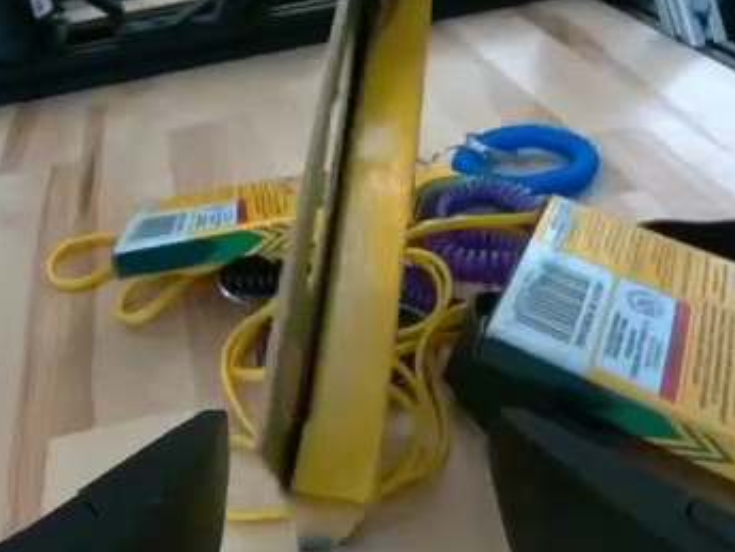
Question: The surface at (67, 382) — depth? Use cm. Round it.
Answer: 21cm

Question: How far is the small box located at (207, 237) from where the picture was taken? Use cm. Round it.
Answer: 22cm

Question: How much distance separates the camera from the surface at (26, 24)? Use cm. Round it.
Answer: 39cm

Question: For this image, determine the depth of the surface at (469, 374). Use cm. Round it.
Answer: 17cm

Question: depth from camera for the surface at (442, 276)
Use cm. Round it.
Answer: 21cm

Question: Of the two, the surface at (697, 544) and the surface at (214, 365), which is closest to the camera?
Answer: The surface at (697, 544)

